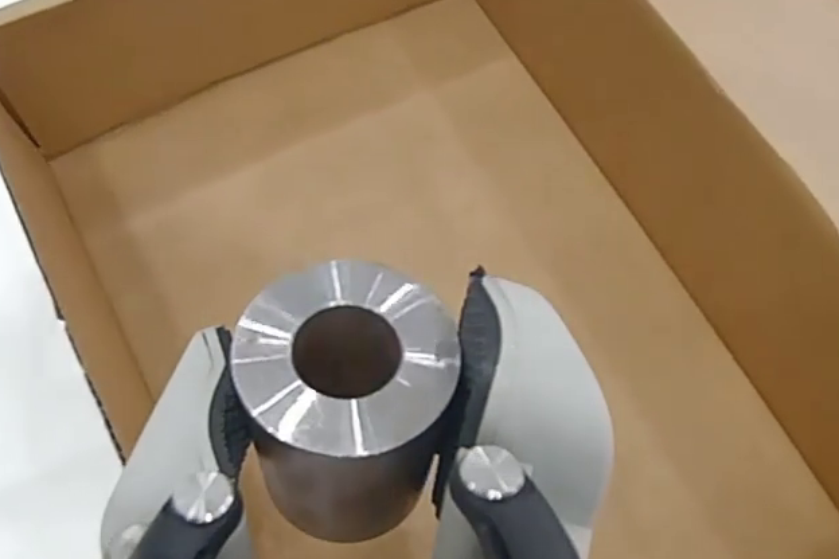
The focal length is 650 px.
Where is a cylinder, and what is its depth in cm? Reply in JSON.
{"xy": [365, 462], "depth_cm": 10.4}
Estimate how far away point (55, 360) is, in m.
0.23
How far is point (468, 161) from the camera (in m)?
0.26
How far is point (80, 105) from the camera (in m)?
0.24
